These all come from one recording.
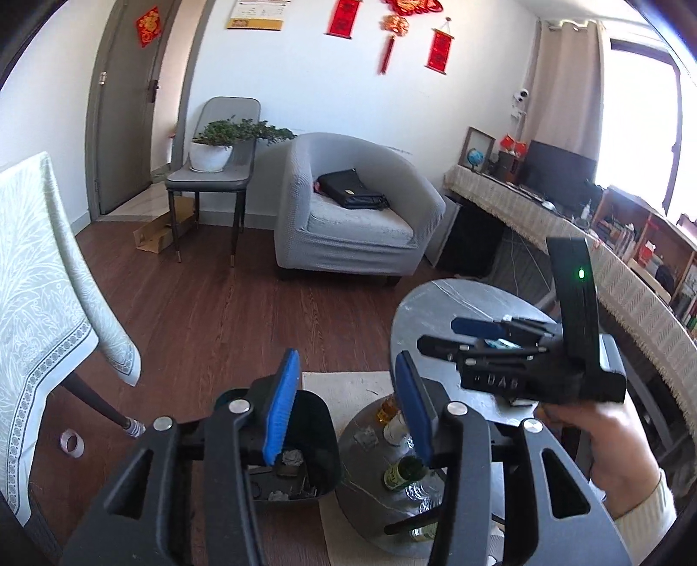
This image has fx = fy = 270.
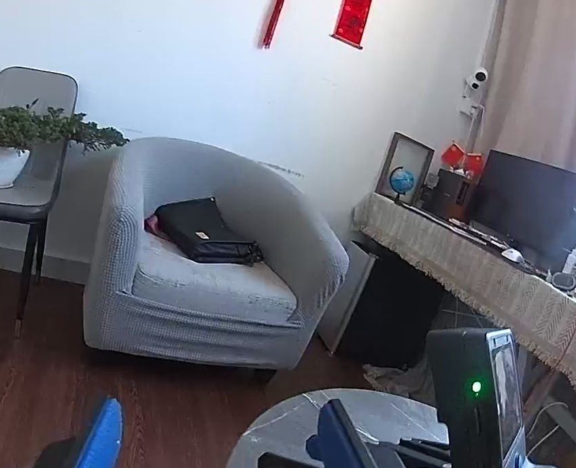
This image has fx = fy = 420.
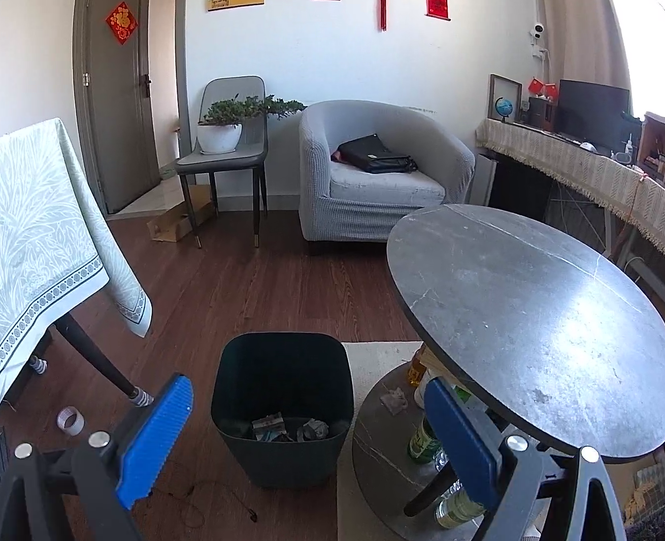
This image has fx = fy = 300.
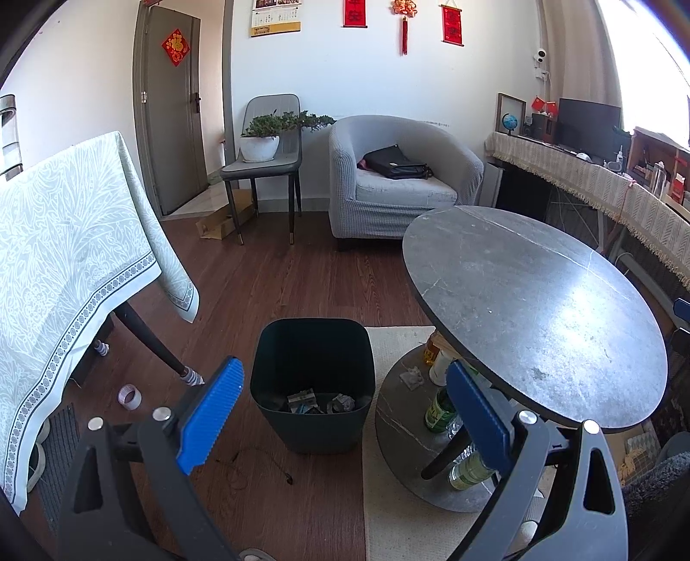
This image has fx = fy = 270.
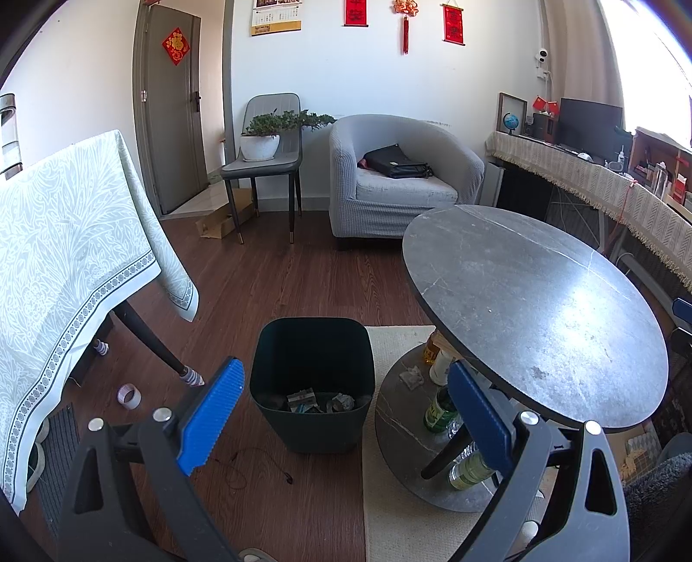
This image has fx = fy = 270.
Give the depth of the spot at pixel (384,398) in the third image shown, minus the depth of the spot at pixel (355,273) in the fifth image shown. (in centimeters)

-58.5 centimetres

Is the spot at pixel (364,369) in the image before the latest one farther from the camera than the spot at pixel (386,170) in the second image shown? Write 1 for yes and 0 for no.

0

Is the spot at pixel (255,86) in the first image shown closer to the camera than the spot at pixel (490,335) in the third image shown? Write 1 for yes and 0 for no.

0

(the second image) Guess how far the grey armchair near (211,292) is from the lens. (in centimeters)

107.7 centimetres

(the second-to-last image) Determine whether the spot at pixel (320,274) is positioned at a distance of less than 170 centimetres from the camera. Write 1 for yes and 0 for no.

1

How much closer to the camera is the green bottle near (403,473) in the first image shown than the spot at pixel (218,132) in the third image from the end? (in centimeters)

77.6 centimetres

